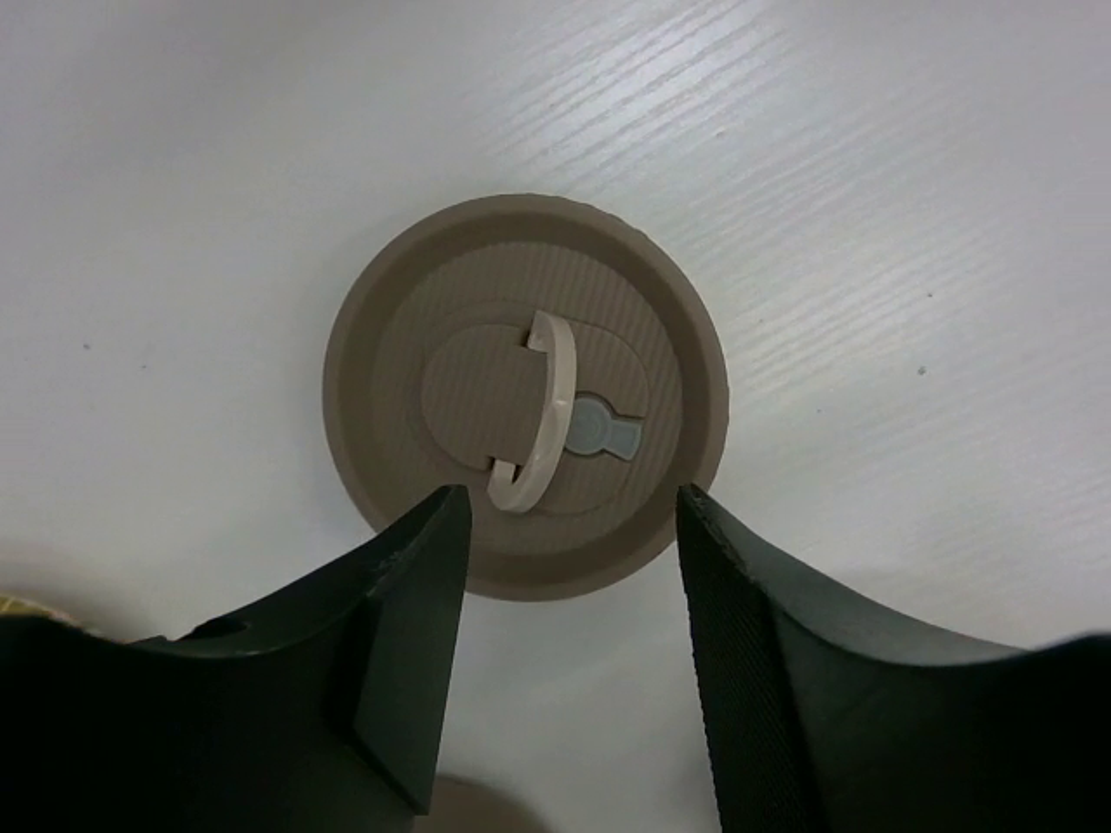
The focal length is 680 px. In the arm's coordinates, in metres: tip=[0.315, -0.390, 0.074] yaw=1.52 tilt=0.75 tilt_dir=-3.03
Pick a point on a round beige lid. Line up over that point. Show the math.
Round beige lid: pixel (526, 354)
Spot straight below the gripper: (592, 466)
Error right in the picture ≈ -0.019 m
Error up in the picture ≈ 0.031 m
Picture right, in the arm's axes = (cos(yaw), sin(yaw)) = (cos(1.52), sin(1.52)) = (0.051, 0.999)
Picture up, in the arm's axes = (-sin(yaw), cos(yaw)) = (-0.999, 0.051)
Move = error right × picture right + error up × picture up = -0.019 × (0.051, 0.999) + 0.031 × (-0.999, 0.051) = (-0.032, -0.017) m
Target = tip + move = (0.315, -0.390) + (-0.032, -0.017) = (0.283, -0.407) m
Length of the move = √((-0.032)² + (-0.017)²) = 0.036 m
Lined up before moving (within 0.02 m)? 0.036 ≥ 0.02, so no
